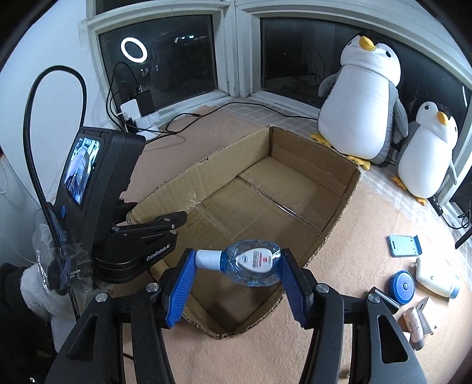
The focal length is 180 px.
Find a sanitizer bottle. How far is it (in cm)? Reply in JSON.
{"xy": [250, 263], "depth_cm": 10.4}
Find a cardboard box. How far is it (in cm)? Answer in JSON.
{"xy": [276, 185], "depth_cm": 26.7}
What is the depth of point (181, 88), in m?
0.47
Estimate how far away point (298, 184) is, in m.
0.27
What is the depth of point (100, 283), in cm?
9.7
